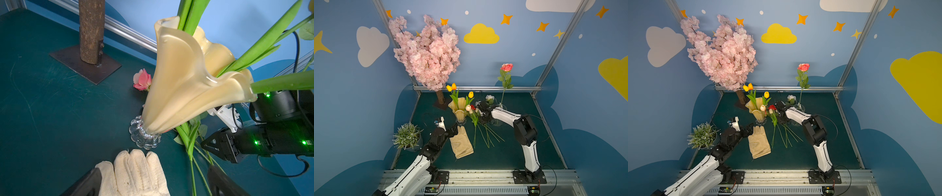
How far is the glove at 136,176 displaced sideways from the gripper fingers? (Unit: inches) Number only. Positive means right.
-1.4
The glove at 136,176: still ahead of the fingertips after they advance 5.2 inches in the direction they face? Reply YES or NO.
NO
